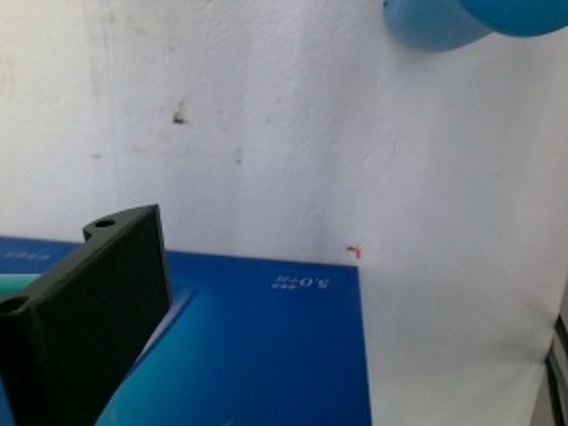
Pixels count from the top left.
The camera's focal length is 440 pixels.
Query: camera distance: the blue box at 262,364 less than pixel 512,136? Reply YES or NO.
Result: YES
